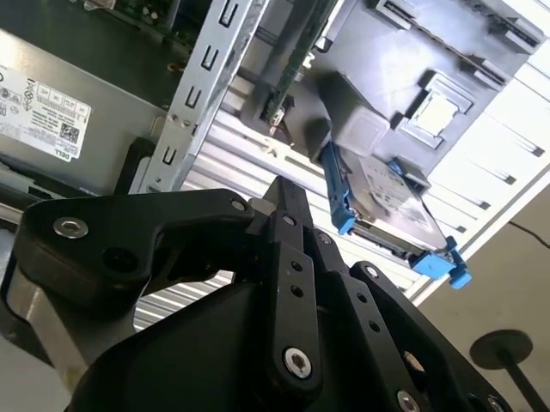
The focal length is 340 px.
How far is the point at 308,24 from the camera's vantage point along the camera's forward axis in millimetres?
273

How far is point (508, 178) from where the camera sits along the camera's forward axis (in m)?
0.392

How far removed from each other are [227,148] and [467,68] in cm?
24.9

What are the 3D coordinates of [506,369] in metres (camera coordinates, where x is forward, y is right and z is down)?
(1.846, 1.274, 0.902)

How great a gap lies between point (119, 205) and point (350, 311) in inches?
2.49

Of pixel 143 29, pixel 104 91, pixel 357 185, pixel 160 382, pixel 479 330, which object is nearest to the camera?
pixel 160 382

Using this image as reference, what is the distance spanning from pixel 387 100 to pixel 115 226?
318 mm

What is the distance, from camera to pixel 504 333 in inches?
69.90

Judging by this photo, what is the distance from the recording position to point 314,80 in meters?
0.328

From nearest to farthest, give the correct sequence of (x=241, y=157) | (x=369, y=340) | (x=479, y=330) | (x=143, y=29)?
1. (x=369, y=340)
2. (x=143, y=29)
3. (x=241, y=157)
4. (x=479, y=330)

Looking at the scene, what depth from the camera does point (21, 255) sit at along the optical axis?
0.067m

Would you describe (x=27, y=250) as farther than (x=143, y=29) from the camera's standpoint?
No

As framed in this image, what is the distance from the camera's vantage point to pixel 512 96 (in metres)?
0.342

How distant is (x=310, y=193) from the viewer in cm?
40.3

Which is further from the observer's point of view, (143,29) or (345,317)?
(143,29)

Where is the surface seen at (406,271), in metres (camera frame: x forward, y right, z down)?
(0.467, 0.182, 0.092)

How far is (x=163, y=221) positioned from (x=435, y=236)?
0.245m

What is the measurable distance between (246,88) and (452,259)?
0.244 meters

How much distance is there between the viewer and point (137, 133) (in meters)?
0.204

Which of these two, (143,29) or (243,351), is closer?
(243,351)

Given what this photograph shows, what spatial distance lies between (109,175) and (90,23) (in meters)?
0.126

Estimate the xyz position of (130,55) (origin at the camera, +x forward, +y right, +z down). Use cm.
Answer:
(24.2, -10.4, -10.8)

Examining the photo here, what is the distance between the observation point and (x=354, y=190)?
0.262 meters
